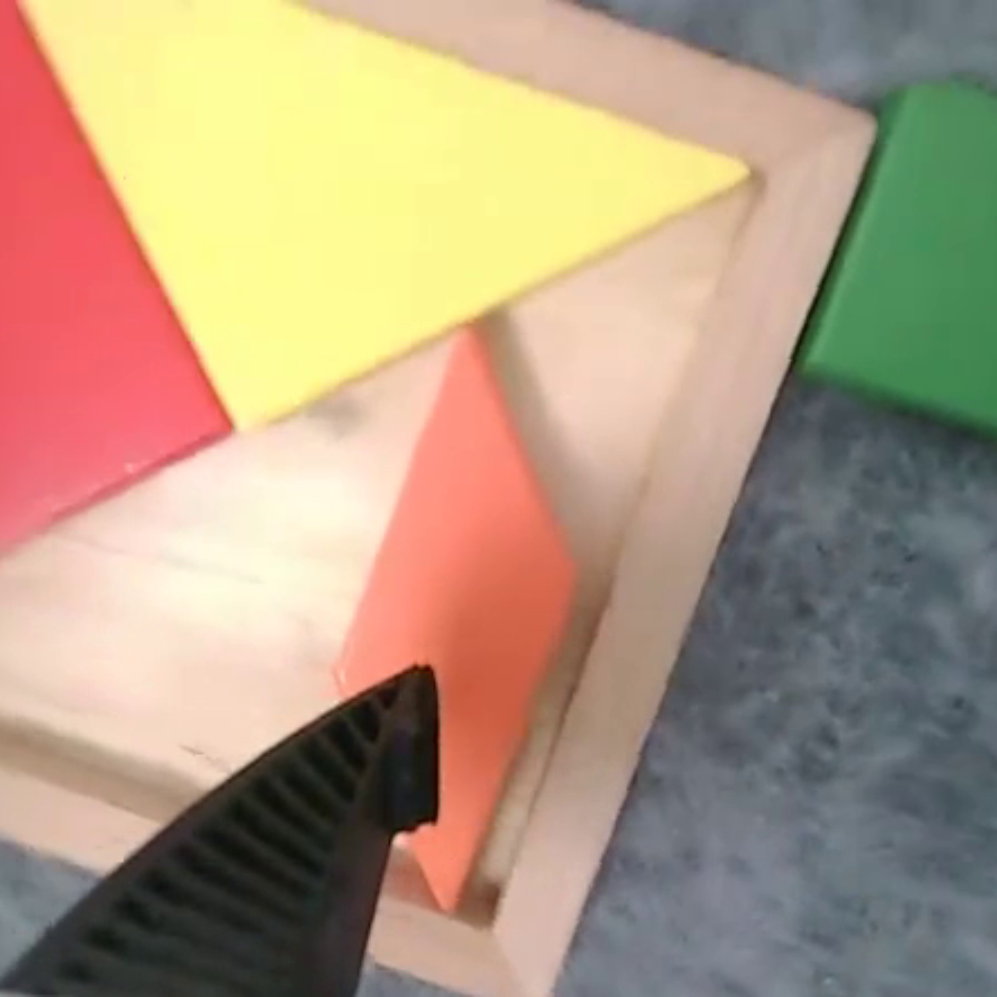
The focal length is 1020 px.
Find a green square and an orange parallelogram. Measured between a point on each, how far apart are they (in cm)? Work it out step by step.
Green square: pixel (989, 257), depth ≈ 12.2 cm
Orange parallelogram: pixel (472, 542), depth ≈ 13.8 cm
Offset in the image plane ≈ 7.0 cm
Depth offset = 13.8 − 12.2 = 1.6 cm
Distance = √(offset in the image plane² + depth offset²) = √(7.0² + 1.6²) = 7.2 cm
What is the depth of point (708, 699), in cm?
14.1
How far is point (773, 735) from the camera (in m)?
0.14
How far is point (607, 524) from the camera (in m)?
0.14
